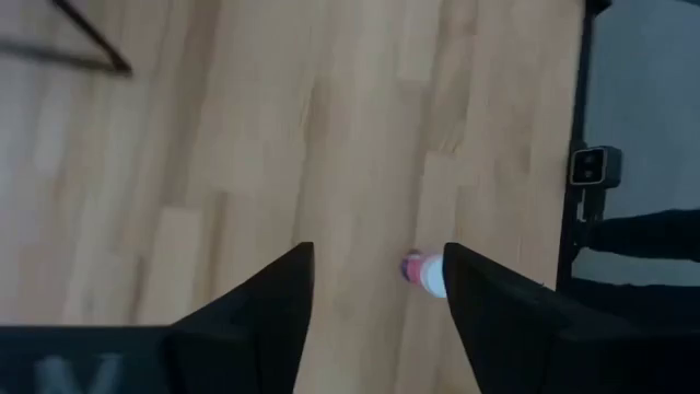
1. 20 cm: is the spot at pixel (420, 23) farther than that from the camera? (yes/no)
Yes
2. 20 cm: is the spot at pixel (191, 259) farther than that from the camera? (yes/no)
Yes
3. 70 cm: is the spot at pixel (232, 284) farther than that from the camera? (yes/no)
No
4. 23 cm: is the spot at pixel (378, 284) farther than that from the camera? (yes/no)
Yes
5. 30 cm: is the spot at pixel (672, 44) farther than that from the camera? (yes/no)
Yes
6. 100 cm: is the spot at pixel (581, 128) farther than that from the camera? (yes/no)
No
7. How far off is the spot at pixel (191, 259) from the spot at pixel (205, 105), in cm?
~16.1 cm
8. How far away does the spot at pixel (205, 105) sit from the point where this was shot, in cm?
~37.1 cm
